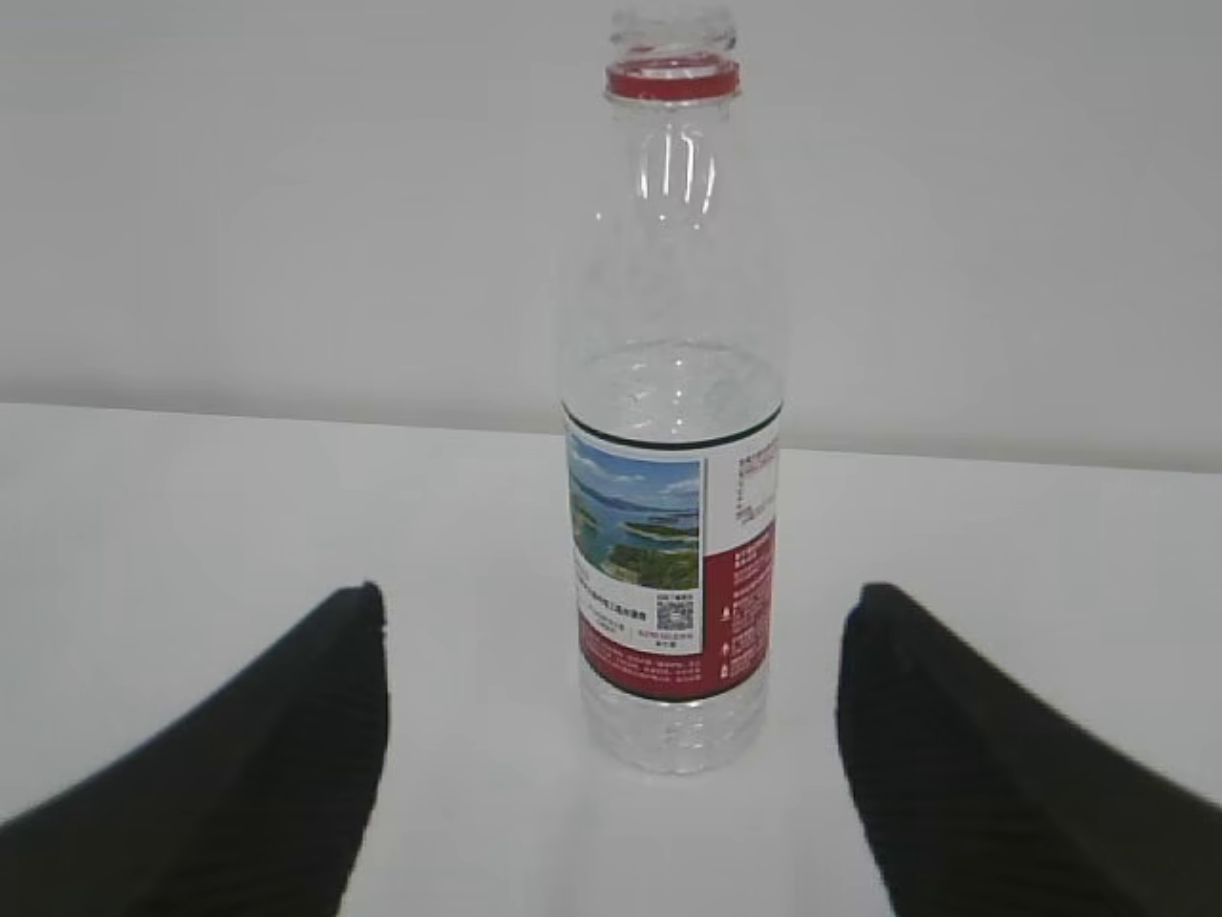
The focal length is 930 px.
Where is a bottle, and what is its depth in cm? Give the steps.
Pixel: (673, 310)
Edge pixels: (562, 391), (781, 391)
Size in pixels = 781 - 562 = 219 px
Actual size: about 5.9 cm
Depth = focal length * actual size / size in pixels = 930 * 5.9 / 219 = 25.1 cm
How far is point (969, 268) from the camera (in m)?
0.438
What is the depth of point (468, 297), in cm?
48.6
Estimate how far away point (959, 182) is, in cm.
41.9
